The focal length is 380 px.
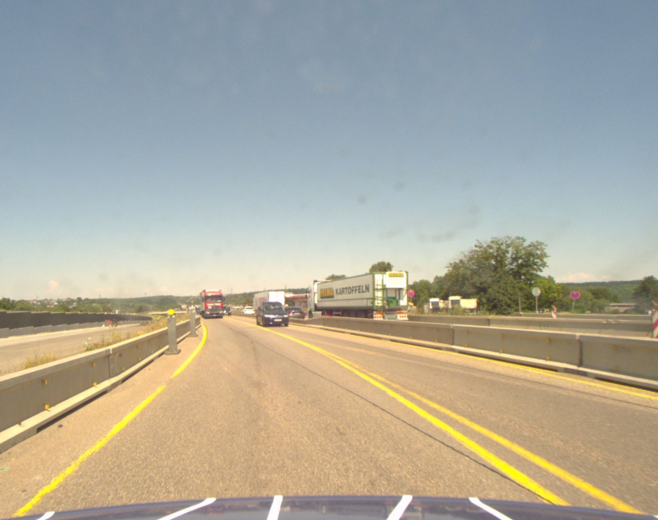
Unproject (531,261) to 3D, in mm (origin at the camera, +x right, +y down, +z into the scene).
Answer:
(36489, 654, 76398)

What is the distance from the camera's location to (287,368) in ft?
30.3

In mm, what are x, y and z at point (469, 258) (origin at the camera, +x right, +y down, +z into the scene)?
(25061, 185, 74672)

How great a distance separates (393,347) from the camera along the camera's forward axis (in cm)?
1352

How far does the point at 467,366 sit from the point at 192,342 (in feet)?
39.1

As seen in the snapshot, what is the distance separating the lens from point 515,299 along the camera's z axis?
7518 cm

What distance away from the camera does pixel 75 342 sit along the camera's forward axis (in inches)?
1451

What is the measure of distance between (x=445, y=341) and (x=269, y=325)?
1850 cm

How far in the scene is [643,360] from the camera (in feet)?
21.6

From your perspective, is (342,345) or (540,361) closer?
(540,361)

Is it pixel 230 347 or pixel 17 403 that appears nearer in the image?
pixel 17 403

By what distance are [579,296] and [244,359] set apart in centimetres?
4002

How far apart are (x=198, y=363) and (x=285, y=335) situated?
9011 millimetres

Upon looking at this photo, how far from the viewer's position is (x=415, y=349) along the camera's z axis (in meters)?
12.8

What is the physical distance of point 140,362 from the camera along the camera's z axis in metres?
9.11

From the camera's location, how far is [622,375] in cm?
687

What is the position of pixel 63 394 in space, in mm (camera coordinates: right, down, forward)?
(-4018, 2003, 5082)

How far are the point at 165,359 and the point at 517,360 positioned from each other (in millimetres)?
9822

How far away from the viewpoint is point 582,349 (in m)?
7.63

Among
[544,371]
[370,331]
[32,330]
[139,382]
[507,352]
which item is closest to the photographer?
[139,382]

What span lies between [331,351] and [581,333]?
11.0 meters

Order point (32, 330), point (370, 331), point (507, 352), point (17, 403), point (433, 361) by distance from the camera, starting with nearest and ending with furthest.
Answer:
1. point (17, 403)
2. point (507, 352)
3. point (433, 361)
4. point (370, 331)
5. point (32, 330)
